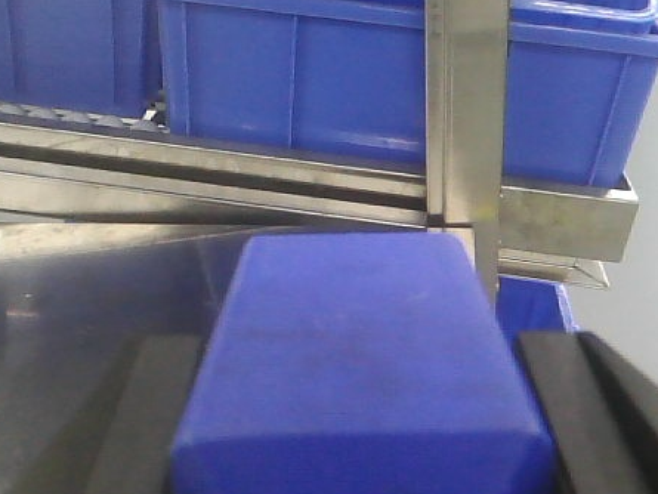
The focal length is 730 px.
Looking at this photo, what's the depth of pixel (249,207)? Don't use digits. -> sixty-seven centimetres
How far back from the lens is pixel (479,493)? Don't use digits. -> eight centimetres
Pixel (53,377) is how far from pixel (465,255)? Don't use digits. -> forty-five centimetres
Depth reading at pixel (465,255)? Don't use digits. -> twelve centimetres
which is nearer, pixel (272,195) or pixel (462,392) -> pixel (462,392)
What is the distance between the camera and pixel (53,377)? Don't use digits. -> fifty-one centimetres
